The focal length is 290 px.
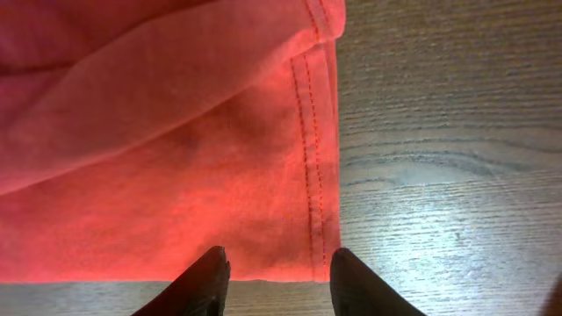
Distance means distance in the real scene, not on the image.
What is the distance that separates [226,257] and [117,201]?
0.06 meters

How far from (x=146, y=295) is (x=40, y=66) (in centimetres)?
13.6

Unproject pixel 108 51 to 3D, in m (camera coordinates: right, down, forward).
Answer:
(-0.075, -0.046, 0.124)

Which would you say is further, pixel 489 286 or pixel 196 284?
pixel 489 286

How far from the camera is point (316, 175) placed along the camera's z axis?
13.4 centimetres

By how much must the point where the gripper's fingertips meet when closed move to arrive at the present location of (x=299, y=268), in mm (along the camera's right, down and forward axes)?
(11, 24, 56)

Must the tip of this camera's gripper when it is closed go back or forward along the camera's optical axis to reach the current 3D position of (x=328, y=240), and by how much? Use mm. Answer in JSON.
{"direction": "forward", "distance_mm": 48}

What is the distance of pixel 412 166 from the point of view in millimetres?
137

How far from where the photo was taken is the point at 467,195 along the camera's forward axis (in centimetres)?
14.0

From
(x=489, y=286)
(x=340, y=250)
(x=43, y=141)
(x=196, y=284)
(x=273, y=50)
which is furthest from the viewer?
(x=489, y=286)

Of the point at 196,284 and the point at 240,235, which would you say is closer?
the point at 196,284

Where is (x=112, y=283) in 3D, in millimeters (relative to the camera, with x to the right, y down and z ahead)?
(-99, 75, 168)

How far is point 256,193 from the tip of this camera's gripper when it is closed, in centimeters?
4.9

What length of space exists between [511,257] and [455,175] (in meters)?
0.06

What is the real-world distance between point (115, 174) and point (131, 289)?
76 mm

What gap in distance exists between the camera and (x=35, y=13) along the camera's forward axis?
0.12m

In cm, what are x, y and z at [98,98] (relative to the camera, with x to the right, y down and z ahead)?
(-8.2, -2.6, 12.9)

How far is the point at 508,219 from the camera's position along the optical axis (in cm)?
14.2

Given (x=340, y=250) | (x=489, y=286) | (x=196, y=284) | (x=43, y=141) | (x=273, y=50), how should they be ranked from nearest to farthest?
(x=196, y=284)
(x=340, y=250)
(x=273, y=50)
(x=43, y=141)
(x=489, y=286)

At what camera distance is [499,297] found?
0.15m

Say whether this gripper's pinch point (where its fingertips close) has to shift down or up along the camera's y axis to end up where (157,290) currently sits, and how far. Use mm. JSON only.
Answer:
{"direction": "down", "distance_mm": 46}

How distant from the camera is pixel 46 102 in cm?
13.0

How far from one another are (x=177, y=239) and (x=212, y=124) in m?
0.07

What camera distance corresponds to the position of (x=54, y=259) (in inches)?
6.28

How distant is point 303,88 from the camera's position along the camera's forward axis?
0.12m

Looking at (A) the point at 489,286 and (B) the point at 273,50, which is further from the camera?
(A) the point at 489,286

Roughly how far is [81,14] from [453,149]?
7.04 inches
